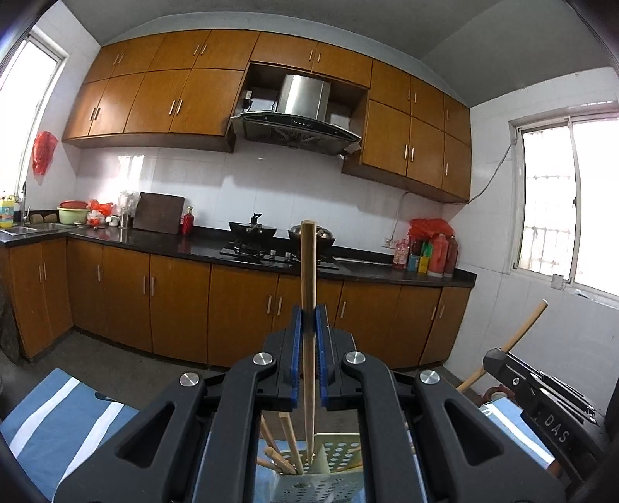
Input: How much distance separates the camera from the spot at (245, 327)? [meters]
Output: It's 1.328 m away.
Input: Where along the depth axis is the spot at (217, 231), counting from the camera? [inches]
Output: Maybe 69.0 in.
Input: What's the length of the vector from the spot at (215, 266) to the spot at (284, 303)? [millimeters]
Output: Straight line: 447 mm.
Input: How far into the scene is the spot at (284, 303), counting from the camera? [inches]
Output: Around 53.3 in.
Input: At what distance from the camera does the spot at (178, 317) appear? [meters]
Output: Roughly 1.235 m from the viewpoint.
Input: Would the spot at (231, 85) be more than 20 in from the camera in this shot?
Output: Yes.
